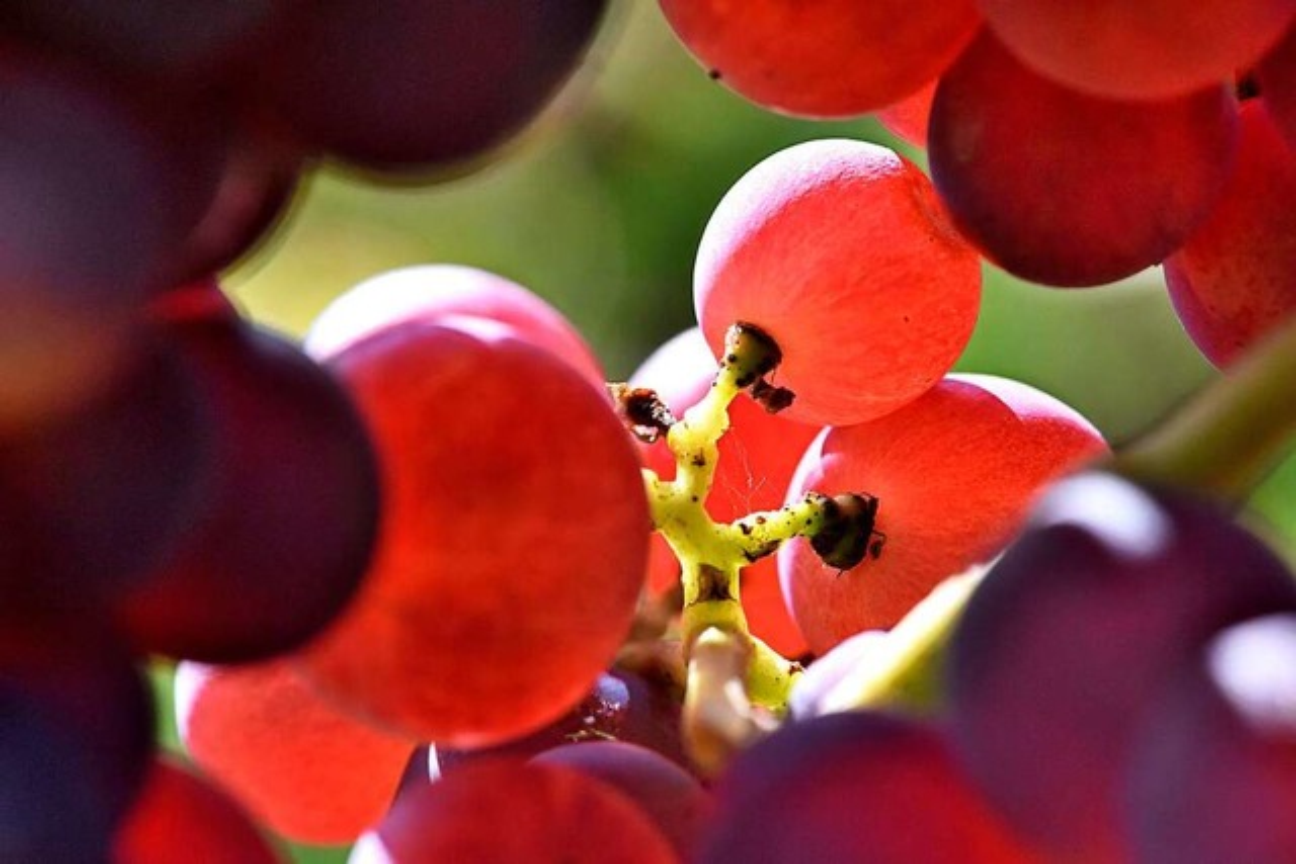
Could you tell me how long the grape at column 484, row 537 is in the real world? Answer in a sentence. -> Judging from the image, the grape at column 484, row 537 is about 0.024 meters long.
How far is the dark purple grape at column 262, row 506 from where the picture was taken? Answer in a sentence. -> From the lens, the dark purple grape at column 262, row 506 is about 0.165 meters away.
